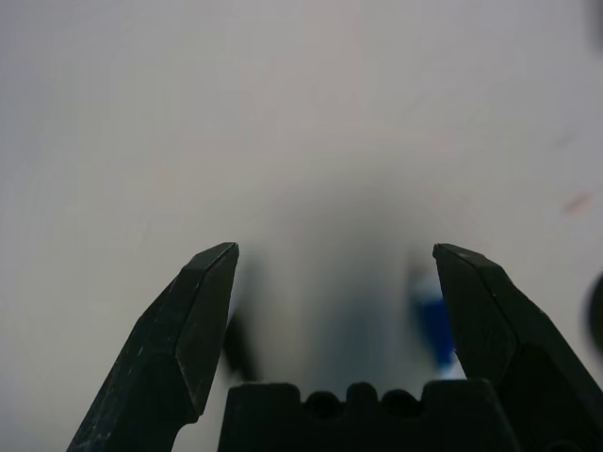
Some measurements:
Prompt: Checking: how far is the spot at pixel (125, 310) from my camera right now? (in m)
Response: 0.149 m

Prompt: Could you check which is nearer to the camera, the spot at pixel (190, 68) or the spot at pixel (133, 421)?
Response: the spot at pixel (133, 421)

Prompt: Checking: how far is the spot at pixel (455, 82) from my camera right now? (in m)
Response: 0.155 m

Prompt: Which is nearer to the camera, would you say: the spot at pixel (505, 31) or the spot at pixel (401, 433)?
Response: the spot at pixel (401, 433)

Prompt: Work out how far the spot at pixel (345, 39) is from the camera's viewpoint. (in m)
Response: 0.148 m

